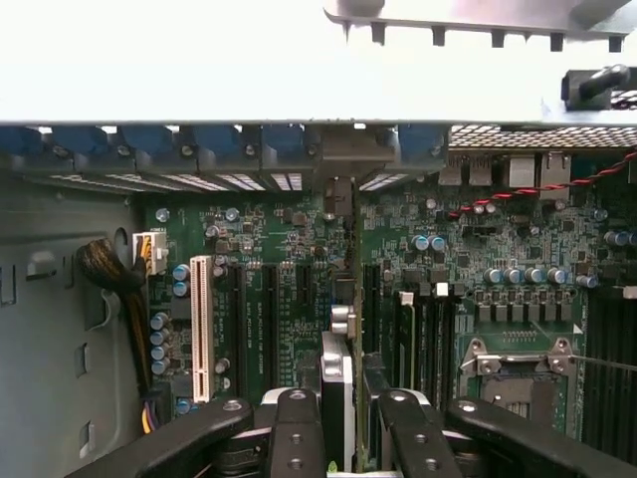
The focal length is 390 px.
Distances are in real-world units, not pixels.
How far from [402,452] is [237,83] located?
8.6cm

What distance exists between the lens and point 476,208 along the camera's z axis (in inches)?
8.99

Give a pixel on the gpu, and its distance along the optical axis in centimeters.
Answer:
(338, 382), 12.6 centimeters

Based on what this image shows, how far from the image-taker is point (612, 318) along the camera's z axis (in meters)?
0.24

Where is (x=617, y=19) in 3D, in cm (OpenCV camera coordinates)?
(19.5, -14.6, 25.2)

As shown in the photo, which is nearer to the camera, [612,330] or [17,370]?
[17,370]

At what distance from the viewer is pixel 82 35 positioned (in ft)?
0.28

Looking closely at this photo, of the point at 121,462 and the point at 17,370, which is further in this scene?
the point at 17,370

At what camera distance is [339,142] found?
119mm

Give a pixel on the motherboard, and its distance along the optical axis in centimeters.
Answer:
(290, 250), 24.0 centimeters

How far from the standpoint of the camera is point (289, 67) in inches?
3.39

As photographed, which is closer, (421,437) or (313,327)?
(421,437)

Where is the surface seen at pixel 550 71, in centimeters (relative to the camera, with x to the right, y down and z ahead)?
(5.4, -4.0, 8.9)

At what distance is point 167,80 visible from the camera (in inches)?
3.37

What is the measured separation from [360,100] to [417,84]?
0.52 inches

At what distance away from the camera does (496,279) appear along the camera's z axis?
0.24 m

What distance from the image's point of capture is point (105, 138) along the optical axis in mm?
121

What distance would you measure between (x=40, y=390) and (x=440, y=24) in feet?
0.95

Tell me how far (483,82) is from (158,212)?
0.20 m
